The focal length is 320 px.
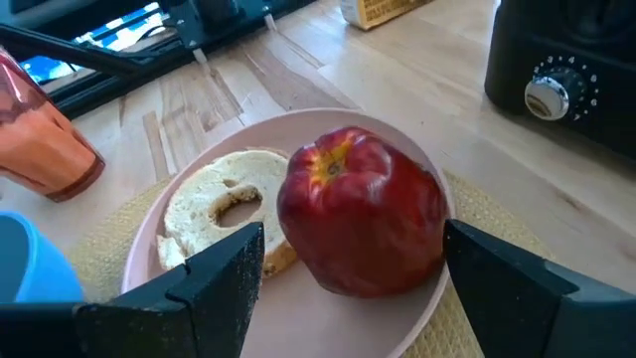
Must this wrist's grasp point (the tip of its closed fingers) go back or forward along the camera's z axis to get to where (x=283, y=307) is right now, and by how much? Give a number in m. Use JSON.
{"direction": "forward", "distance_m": 0.066}

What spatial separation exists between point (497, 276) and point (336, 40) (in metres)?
0.355

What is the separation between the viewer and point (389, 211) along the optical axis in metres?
0.116

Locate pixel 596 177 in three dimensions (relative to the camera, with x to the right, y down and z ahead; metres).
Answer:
(0.160, -0.001, 0.188)

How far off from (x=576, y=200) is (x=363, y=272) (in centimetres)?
14.2

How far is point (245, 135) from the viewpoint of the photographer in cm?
25.1

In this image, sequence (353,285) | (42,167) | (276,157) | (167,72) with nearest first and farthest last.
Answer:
(353,285), (276,157), (42,167), (167,72)

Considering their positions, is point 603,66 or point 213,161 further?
point 213,161

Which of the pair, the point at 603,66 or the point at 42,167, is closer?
the point at 603,66

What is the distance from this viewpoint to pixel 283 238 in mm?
180

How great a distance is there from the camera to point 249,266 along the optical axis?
3.54 inches

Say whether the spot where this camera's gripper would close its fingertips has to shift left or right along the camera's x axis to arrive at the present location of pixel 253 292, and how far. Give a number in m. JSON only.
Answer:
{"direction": "left", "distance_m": 0.031}

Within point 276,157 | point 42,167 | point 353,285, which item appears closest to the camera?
point 353,285

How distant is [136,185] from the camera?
11.58 inches

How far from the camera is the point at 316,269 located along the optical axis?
0.134 metres

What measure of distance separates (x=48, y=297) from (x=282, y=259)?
114mm

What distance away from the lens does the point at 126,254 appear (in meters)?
0.239

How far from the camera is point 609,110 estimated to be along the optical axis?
6.67 inches

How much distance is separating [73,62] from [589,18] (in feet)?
1.622

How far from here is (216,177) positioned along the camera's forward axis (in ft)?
0.747

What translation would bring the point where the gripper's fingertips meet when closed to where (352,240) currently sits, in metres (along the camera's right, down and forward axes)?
(0.000, 0.004, 0.009)

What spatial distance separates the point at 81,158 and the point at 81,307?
1.114ft

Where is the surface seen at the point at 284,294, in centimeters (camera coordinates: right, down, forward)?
(-2.2, 6.4, 17.9)

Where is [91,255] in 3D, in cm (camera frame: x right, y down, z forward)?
(-18.0, 5.8, 24.8)

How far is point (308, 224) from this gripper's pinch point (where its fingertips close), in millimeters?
20

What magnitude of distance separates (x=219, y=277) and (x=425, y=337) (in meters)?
0.123

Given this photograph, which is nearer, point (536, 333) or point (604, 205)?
point (536, 333)
